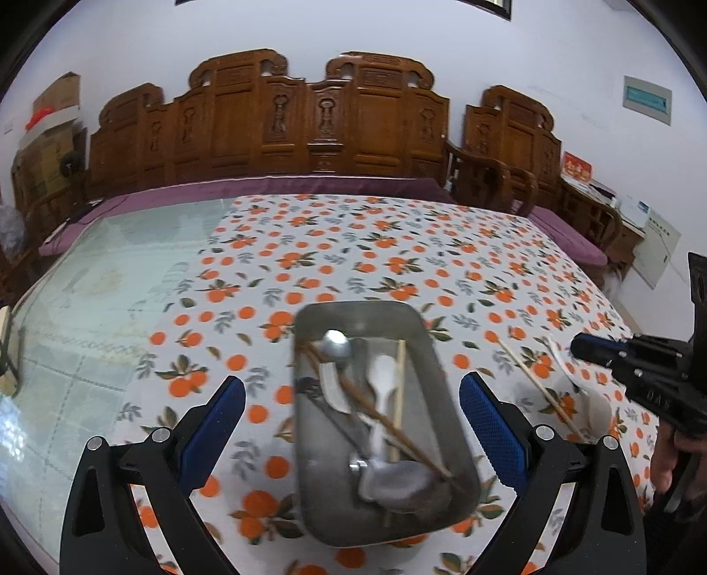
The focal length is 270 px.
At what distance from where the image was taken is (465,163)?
37.29 inches

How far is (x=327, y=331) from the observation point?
0.926 ft

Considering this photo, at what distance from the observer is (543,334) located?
0.326 metres

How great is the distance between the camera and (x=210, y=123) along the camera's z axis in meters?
0.982

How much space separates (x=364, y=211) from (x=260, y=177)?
77.6cm

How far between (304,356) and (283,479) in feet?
0.418

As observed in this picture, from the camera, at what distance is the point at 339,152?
3.693 ft

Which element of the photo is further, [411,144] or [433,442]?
[411,144]

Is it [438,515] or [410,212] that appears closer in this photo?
[438,515]

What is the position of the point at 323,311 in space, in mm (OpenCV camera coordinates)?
(-29, 10, 267)

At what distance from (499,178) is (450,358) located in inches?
28.71

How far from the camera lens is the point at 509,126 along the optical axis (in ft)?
3.510

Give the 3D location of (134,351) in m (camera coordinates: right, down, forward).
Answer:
(-0.270, 0.063, 0.251)

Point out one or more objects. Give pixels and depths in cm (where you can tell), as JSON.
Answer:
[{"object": "loose chopstick", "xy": [537, 385], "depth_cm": 25.8}, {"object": "white spoon", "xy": [592, 398]}, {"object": "metal tray", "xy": [412, 329], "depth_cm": 27.1}, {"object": "desk", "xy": [398, 248], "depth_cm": 45.9}]

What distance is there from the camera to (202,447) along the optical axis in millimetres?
68

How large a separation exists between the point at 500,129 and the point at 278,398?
1569mm

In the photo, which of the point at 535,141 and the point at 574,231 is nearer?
the point at 574,231

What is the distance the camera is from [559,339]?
31.9 cm
